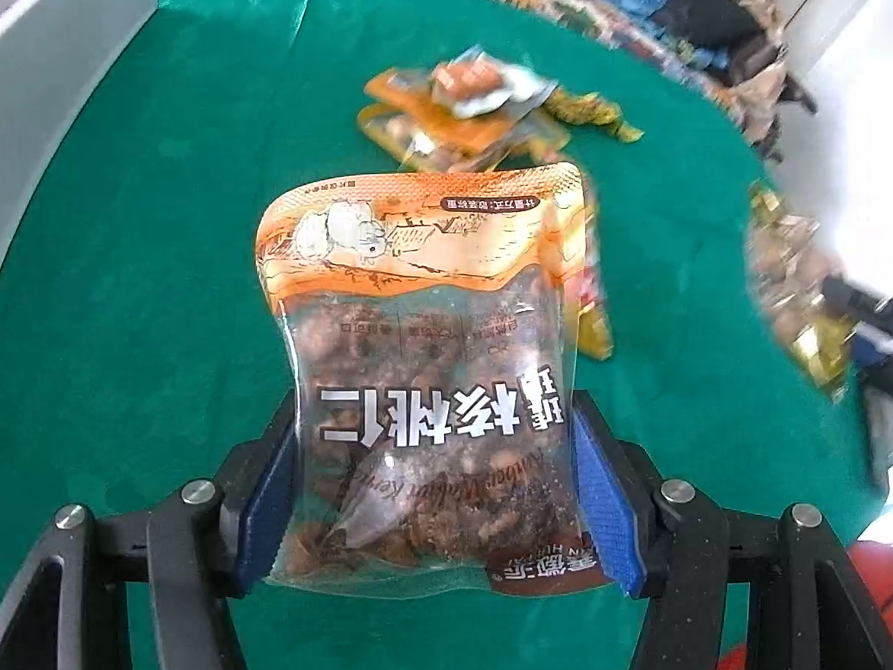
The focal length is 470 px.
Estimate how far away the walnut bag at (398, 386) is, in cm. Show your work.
Physical size ≈ 6.6 cm
Opposite edges: (294, 392), (573, 378)
Size in pixels = √((573 − 294)² + (392 − 378)²) = 279 px
Distance = focal length × physical size / size in pixels = 470 × 6.6 / 279 = 11.1 cm
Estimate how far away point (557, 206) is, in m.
0.123
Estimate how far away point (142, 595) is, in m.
0.123
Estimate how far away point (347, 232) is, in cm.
11.7
